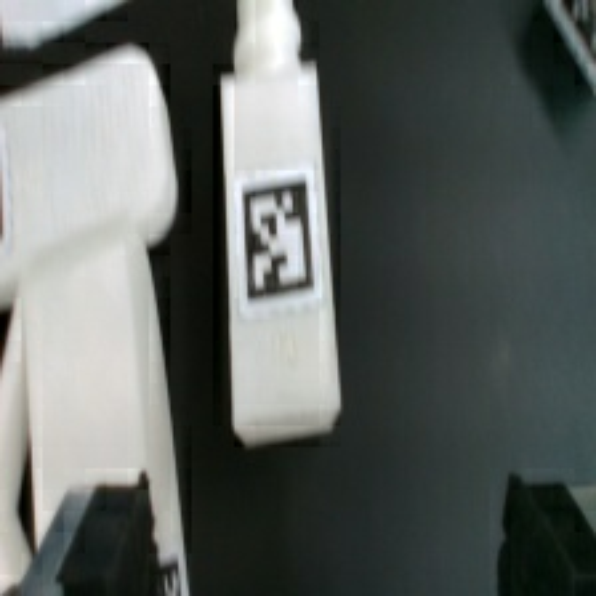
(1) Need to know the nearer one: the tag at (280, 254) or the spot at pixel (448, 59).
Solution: tag at (280, 254)
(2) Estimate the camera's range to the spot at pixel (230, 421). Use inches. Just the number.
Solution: 5.8
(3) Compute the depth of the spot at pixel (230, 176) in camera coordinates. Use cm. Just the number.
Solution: 12.8
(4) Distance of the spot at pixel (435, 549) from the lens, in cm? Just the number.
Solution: 14.1
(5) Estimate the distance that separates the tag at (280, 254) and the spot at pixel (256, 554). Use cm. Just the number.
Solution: 5.8
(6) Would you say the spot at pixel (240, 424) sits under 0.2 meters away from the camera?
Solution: yes
